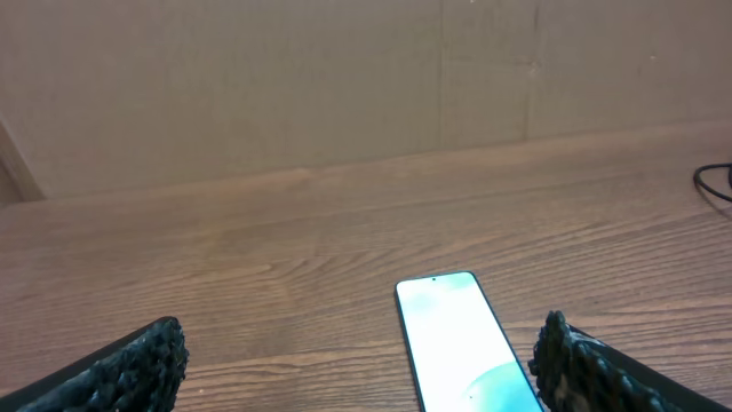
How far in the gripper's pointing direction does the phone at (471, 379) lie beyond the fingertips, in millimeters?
106 millimeters in the pointing direction.
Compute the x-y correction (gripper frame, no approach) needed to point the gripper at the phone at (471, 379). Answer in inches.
The gripper should go 2.9 inches right and 5.8 inches down.
